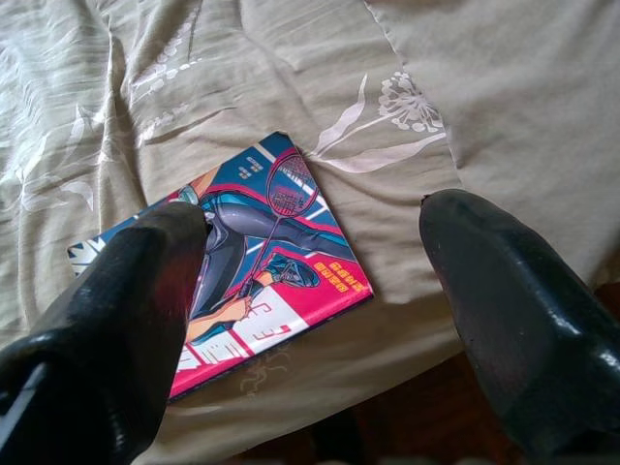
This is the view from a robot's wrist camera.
Q: Along the viewing direction, how far away is the spot at x=585, y=143?
A: 20.0 cm.
Q: From the spot at x=585, y=143, how far is the spot at x=101, y=99?
A: 38.4 cm.
Q: For my depth test, please say which of the spot at x=101, y=99 and the spot at x=489, y=32 is the farther object.
A: The spot at x=101, y=99.
Q: What's the distance from my viewpoint to the spot at x=468, y=39?
A: 24.0 cm.
Q: From the camera's viewpoint, is the spot at x=152, y=249 closer in than the spot at x=440, y=46? Return a boolean.
A: True
